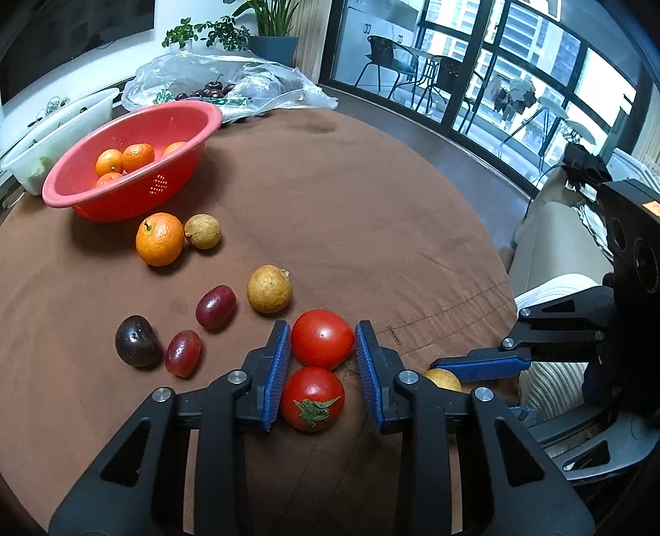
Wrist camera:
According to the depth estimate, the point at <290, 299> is 6.2 inches from the camera.
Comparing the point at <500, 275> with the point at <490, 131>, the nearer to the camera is the point at <500, 275>.
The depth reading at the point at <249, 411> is 2.6 inches.
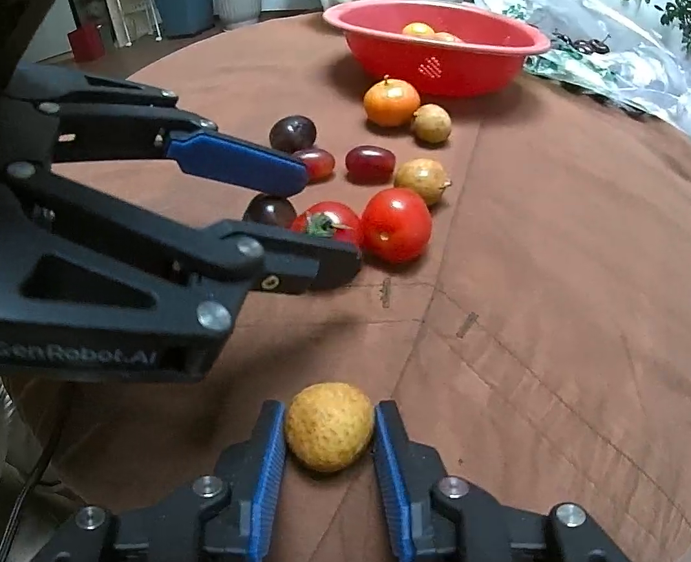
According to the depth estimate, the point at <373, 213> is 6.4 inches from the camera.
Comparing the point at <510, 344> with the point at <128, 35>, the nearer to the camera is the point at <510, 344>.
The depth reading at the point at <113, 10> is 84.3 inches.
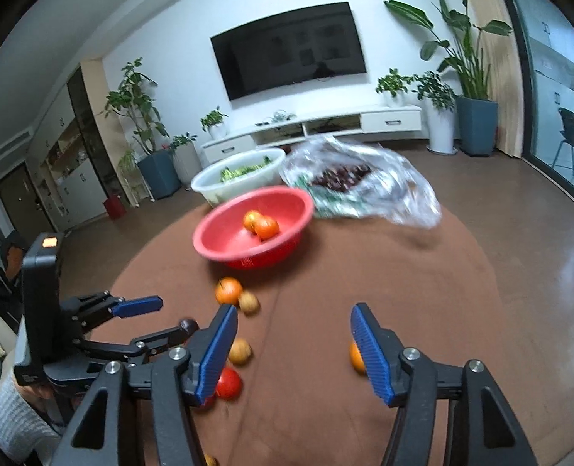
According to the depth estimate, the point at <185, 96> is 85.6 inches from the camera.
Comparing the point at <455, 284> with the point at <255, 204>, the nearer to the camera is the point at <455, 284>.
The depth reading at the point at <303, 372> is 7.9 inches.
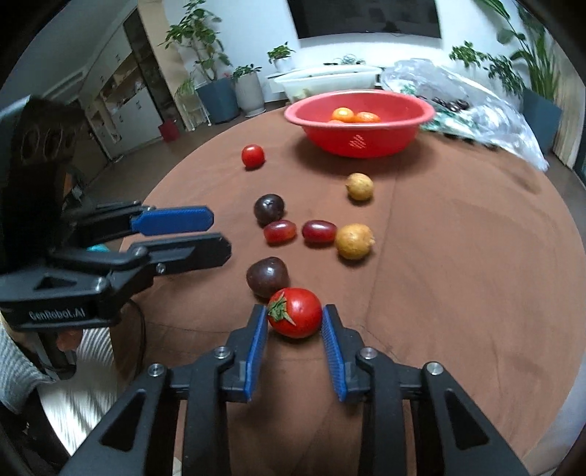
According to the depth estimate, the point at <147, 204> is 12.5 inches from the camera.
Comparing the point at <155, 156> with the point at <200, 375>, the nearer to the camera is the point at <200, 375>.
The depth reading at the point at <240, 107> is 85.5 inches.
